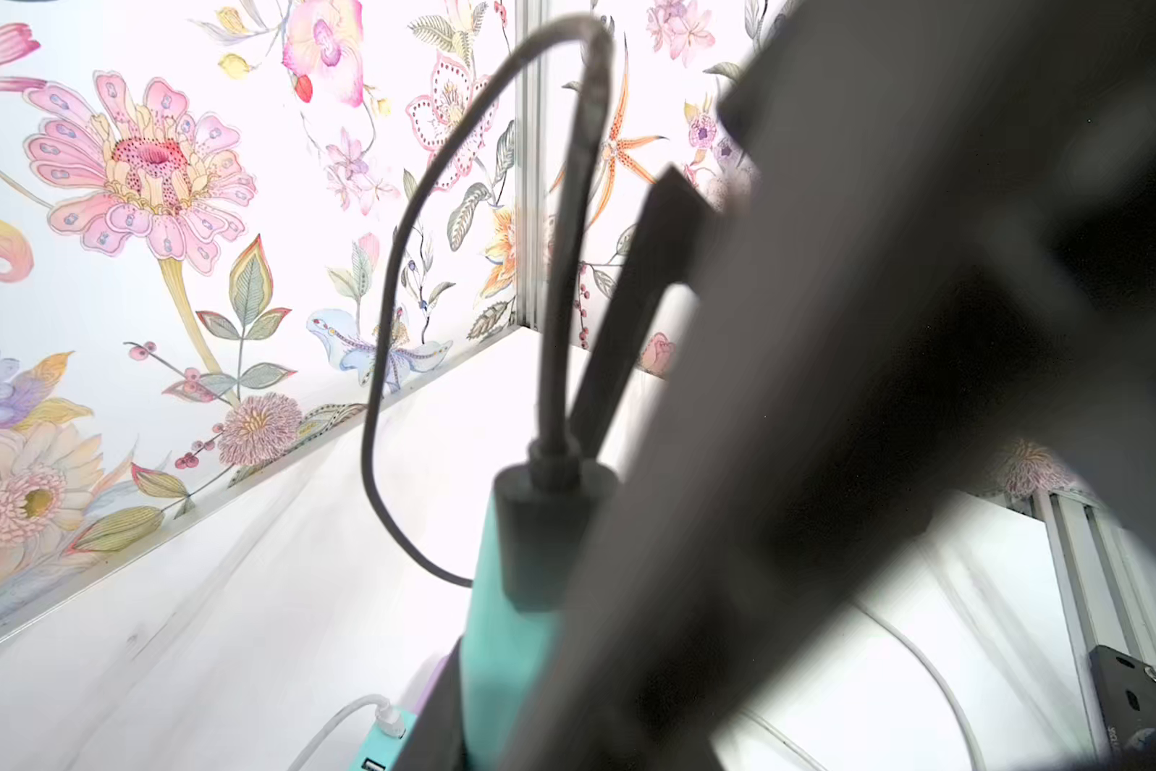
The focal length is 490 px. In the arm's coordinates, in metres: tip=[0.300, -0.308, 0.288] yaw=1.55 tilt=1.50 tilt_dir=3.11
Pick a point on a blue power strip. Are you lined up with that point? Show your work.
Blue power strip: pixel (380, 749)
Spot straight below the gripper: (560, 662)
Gap right in the image ≈ -0.088 m
Gap up in the image ≈ 0.074 m, ignoring height (the point only appears below the landing spot because of the viewpoint)
Image right, in the arm's axes = (cos(yaw), sin(yaw)) = (cos(1.55), sin(1.55)) = (0.021, 1.000)
Image up, in the arm's axes = (-sin(yaw), cos(yaw)) = (-1.000, 0.021)
Move = gap right × image right + gap up × image up = -0.088 × (0.021, 1.000) + 0.074 × (-1.000, 0.021) = (-0.076, -0.086) m
New position = tip + move = (0.300, -0.308) + (-0.076, -0.086) = (0.224, -0.394) m
Distance to move = √((-0.076)² + (-0.086)²) = 0.115 m
Lined up (within 0.02 m)? 0.115 ≥ 0.02, so no
